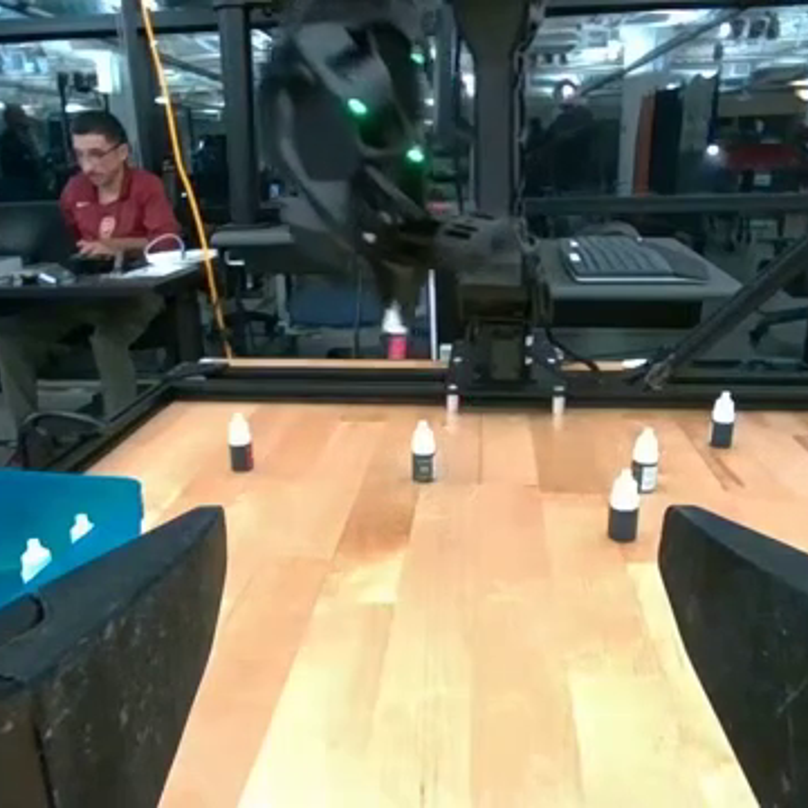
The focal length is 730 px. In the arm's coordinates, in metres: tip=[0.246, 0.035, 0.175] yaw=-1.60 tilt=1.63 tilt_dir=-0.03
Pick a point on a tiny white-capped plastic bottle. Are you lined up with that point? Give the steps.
Tiny white-capped plastic bottle: pixel (37, 557)
Spot straight below the gripper: below the image
Offset right in the image ≈ -0.213 m
Offset up in the image ≈ 0.272 m
Image right, in the arm's axes = (cos(yaw), sin(yaw)) = (cos(-1.60), sin(-1.60)) = (-0.029, -1.000)
Image up, in the arm's axes = (-sin(yaw), cos(yaw)) = (1.000, -0.029)
Move = offset right × image right + offset up × image up = -0.213 × (-0.029, -1.000) + 0.272 × (1.000, -0.029) = (0.278, 0.205) m
Goal = tip + move = (0.246, 0.035) + (0.278, 0.205) = (0.524, 0.240) m
Length of the move = √(0.278² + 0.205²) = 0.345 m
Lined up (within 0.02 m)? 0.345 ≥ 0.02, so no
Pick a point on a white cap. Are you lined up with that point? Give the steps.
White cap: pixel (627, 485)
Spot straight below the gripper: below the image
Offset right in the image ≈ 0.151 m
Offset up in the image ≈ 0.361 m
Image right, in the arm's axes = (cos(yaw), sin(yaw)) = (cos(-1.60), sin(-1.60)) = (-0.029, -1.000)
Image up, in the arm's axes = (-sin(yaw), cos(yaw)) = (1.000, -0.029)
Move = offset right × image right + offset up × image up = 0.151 × (-0.029, -1.000) + 0.361 × (1.000, -0.029) = (0.357, -0.161) m
Goal = tip + move = (0.246, 0.035) + (0.357, -0.161) = (0.603, -0.126) m
Length of the move = √(0.357² + (-0.161)²) = 0.392 m
Lined up (within 0.02 m)? 0.392 ≥ 0.02, so no
